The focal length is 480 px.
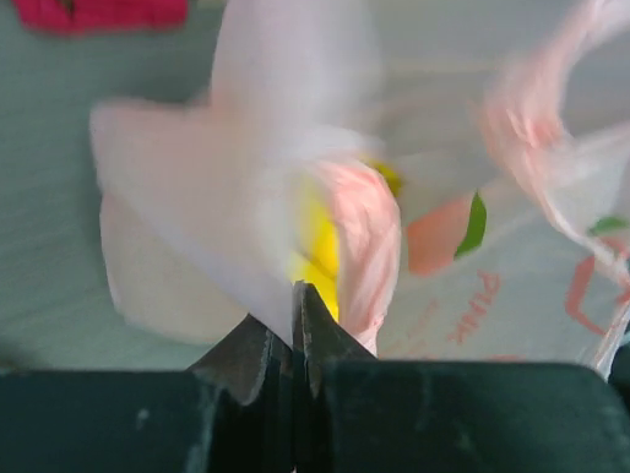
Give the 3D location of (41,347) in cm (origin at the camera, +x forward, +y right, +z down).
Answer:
(36.2, -21.1, 8.5)

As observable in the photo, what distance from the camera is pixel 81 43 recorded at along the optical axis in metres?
0.397

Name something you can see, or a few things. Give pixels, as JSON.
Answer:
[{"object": "thin film", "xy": [276, 141]}]

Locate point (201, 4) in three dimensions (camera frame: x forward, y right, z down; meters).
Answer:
(0.440, -0.106, -0.217)

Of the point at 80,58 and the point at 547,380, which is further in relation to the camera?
the point at 80,58

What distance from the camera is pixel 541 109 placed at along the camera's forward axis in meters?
0.215

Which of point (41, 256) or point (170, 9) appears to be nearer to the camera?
point (41, 256)

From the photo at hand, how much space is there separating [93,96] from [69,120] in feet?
0.096

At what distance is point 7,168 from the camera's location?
36.7cm

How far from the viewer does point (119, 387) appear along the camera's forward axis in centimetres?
3.3

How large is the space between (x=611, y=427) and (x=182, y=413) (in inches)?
1.15

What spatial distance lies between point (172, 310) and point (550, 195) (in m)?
0.295

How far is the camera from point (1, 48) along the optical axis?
37.3 centimetres

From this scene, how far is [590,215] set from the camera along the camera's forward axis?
0.748 feet

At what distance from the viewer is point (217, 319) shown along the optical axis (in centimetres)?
39.9

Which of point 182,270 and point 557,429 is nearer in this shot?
point 557,429

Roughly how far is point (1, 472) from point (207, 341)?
0.387 metres

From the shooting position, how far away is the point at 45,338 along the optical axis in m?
0.364
